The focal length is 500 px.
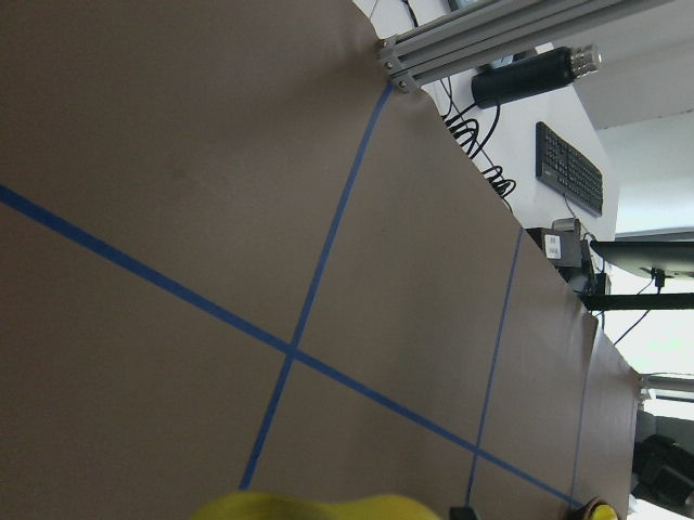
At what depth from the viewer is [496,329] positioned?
0.805m

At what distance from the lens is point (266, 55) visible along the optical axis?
49.1 cm

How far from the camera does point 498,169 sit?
1.002 m

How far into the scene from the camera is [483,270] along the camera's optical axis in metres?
0.785

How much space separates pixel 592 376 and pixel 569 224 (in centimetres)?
37.8

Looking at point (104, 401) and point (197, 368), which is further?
point (197, 368)

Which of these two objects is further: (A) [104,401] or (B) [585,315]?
(B) [585,315]

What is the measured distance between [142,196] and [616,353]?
4.055 ft

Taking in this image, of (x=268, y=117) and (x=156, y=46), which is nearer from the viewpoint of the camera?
(x=156, y=46)

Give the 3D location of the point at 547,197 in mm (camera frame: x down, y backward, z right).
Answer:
(-160, -1251, 497)

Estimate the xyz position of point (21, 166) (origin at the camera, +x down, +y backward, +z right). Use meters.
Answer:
(-0.064, -0.335, -0.218)

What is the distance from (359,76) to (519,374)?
567 mm

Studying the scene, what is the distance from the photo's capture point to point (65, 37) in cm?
35.9

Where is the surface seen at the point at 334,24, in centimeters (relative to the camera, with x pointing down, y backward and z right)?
(-26.7, -56.3, -1.4)

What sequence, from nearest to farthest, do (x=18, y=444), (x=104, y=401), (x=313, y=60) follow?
(x=18, y=444) < (x=104, y=401) < (x=313, y=60)

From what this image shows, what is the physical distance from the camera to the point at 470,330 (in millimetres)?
749

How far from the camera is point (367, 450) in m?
0.571

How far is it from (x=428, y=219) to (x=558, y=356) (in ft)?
1.630

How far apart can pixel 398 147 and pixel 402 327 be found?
0.749 feet

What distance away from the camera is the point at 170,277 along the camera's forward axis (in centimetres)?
41.0

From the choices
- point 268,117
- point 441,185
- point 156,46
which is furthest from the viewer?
point 441,185

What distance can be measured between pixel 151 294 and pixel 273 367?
141 mm

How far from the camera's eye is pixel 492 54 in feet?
1.852
